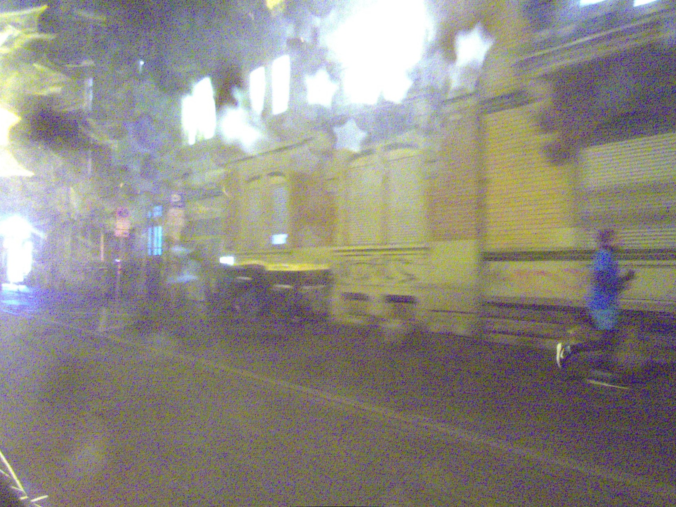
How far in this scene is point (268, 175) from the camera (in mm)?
11870

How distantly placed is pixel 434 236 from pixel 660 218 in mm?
3476

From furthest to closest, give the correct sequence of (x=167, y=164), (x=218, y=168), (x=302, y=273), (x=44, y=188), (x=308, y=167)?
(x=44, y=188), (x=167, y=164), (x=218, y=168), (x=308, y=167), (x=302, y=273)

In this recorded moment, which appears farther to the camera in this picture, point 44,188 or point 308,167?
point 44,188

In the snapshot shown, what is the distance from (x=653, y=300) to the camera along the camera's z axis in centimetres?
588

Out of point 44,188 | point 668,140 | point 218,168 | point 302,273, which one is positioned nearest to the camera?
point 668,140

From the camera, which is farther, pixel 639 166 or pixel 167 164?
pixel 167 164

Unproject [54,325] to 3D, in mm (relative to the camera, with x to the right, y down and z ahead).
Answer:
(-6863, 1700, 10260)

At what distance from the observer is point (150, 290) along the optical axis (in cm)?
1679

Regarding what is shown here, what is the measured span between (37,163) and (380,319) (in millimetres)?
27054

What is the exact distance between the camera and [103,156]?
1986cm

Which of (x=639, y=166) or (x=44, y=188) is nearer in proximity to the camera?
(x=639, y=166)

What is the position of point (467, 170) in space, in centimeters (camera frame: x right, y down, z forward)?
(239, -148, 774)

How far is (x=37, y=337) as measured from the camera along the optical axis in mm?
8673

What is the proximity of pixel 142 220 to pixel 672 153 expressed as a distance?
16.8m

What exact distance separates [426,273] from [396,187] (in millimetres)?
1953

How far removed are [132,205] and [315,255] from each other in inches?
432

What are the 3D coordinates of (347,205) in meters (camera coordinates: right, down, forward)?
(0.23, -1.09, 9.76)

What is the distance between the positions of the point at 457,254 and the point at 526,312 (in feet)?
5.07

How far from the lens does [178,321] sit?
10.8 meters

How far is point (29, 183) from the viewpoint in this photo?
2918 centimetres

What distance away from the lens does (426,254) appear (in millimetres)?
8231

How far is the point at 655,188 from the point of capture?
20.0ft
